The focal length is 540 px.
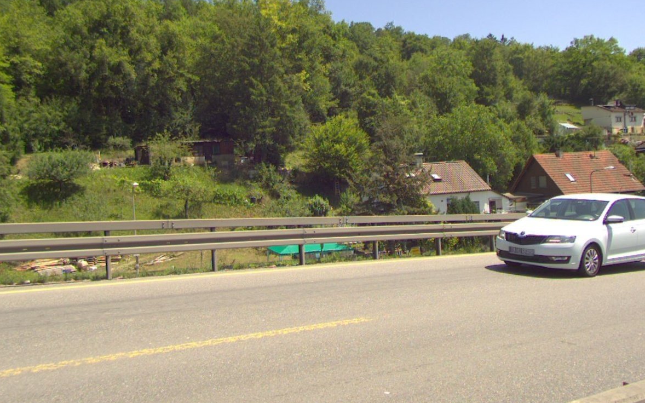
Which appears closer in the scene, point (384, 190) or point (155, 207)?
point (384, 190)

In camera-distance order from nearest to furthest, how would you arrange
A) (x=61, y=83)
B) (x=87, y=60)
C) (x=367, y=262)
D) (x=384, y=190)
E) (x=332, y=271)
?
(x=332, y=271)
(x=367, y=262)
(x=384, y=190)
(x=87, y=60)
(x=61, y=83)

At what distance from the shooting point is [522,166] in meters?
64.8

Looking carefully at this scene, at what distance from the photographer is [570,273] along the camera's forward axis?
9.95 metres

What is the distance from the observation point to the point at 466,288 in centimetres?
825

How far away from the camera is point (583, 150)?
65563 millimetres

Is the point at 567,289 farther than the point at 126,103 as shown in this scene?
No

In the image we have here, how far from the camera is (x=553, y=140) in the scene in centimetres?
7640

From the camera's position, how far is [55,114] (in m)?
59.1

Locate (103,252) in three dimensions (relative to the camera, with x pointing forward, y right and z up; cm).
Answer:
(884, -371, -84)

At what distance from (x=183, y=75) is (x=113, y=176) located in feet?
82.7

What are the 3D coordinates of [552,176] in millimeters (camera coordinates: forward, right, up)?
(60577, 24353, 2619)

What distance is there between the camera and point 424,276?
30.0ft

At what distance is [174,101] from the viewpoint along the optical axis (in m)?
70.0

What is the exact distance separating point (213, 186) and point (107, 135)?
1697cm

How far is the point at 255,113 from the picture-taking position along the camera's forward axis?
59964 mm

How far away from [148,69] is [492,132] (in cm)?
4202

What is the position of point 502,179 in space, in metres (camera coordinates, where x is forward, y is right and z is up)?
(70.75, 22.55, 2.73)

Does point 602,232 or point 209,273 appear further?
point 602,232

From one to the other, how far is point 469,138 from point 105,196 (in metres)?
43.8

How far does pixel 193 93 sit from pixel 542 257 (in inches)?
2550

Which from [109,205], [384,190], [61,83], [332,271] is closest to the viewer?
[332,271]

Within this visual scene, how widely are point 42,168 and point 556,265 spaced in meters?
46.2
